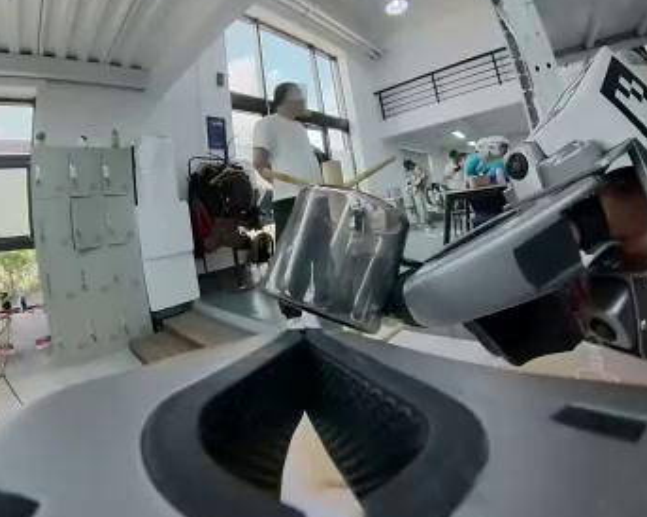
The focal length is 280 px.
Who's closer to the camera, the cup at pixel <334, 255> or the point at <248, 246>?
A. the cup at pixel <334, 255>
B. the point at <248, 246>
A.
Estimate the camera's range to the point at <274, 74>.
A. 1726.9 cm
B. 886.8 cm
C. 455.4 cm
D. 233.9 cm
C.
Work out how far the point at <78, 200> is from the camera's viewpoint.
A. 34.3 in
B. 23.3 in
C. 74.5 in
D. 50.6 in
C.
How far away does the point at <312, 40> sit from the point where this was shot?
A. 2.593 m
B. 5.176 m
B.
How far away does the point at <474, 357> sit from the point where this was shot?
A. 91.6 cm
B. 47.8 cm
B.
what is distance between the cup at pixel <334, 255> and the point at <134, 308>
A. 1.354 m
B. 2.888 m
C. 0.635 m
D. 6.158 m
B.
